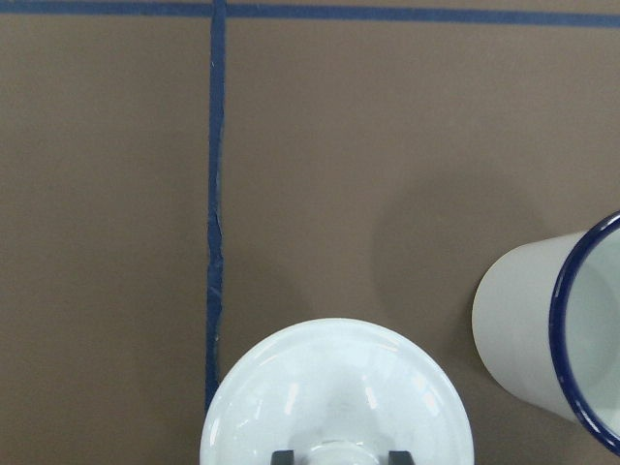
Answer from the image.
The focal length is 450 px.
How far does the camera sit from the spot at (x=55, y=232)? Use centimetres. 27.0 centimetres
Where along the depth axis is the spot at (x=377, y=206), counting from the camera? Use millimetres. 284 millimetres
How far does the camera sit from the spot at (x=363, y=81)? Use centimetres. 29.3 centimetres
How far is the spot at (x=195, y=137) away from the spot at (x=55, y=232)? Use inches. 4.0 inches
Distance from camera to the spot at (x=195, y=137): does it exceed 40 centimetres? No
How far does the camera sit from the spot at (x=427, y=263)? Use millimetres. 282 millimetres
